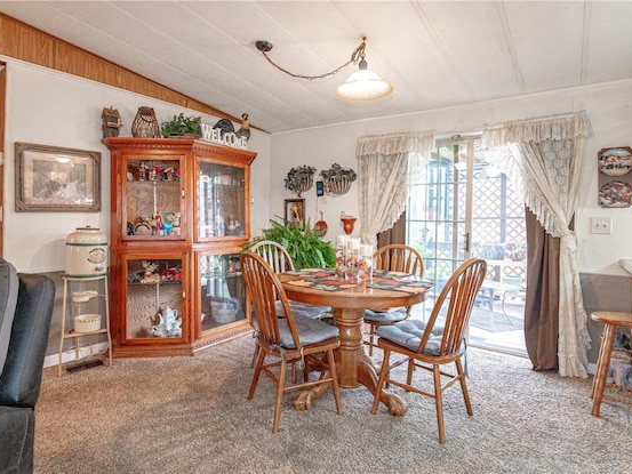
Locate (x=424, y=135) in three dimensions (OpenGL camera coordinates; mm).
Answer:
(1032, 967, -3520)

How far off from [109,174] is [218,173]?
0.93 m

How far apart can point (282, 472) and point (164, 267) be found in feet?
7.09

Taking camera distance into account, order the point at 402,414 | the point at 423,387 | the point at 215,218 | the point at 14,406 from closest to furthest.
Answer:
the point at 14,406 → the point at 402,414 → the point at 423,387 → the point at 215,218

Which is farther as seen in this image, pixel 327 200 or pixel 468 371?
pixel 327 200

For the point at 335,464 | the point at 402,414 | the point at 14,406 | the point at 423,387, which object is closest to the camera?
the point at 14,406

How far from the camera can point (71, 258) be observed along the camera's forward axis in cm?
279

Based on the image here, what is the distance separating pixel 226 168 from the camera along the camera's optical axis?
362 cm

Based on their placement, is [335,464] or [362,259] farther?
[362,259]

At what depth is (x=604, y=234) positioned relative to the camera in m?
2.82

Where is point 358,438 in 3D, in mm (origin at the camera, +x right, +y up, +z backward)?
(221, -1049, -1935)

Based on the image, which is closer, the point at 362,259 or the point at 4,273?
the point at 4,273

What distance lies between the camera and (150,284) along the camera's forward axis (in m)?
3.28

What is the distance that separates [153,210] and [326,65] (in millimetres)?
1943

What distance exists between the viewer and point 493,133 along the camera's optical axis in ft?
10.4

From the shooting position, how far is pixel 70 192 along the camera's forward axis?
302 cm

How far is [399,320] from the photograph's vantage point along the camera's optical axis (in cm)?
269

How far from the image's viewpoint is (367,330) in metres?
3.78

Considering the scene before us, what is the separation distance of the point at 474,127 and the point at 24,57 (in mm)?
3620

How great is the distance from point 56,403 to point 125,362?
2.32 feet

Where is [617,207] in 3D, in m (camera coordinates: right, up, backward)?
(2.25, 0.22, -2.75)

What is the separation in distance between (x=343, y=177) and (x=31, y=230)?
279cm

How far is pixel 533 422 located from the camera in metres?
2.12
